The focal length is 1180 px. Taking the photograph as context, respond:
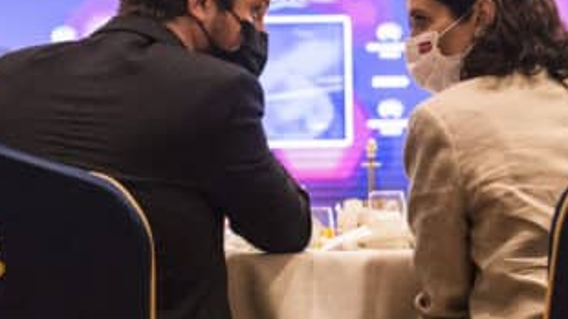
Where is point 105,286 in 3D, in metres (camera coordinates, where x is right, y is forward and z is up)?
(-0.21, 1.40, -0.15)

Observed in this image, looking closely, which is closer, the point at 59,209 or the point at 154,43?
the point at 59,209

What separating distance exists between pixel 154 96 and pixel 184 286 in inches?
9.7

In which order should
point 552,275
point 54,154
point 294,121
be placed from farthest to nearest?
point 294,121
point 54,154
point 552,275

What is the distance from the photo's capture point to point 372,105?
5959 mm

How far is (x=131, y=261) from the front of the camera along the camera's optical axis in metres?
1.39

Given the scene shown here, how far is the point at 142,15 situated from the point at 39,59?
0.61 feet

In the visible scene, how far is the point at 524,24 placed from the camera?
172 cm

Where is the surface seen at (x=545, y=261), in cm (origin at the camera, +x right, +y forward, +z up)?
(33, 151, -13)

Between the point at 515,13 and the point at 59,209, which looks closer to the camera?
the point at 59,209

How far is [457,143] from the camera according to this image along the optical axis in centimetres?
156

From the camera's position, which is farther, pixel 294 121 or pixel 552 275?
pixel 294 121

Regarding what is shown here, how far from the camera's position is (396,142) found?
5.95 metres

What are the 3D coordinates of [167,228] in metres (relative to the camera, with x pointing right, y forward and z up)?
(-0.15, 1.52, -0.09)

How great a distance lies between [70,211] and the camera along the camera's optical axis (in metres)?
1.37

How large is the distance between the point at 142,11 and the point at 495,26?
1.73 feet

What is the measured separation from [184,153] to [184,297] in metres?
0.18

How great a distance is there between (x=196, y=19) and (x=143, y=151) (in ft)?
1.15

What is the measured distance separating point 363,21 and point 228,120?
4502 mm

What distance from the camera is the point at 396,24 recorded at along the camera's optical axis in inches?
234

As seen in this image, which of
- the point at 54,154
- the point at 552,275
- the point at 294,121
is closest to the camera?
the point at 552,275

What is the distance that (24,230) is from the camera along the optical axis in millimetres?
1372

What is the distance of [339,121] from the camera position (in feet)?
19.6
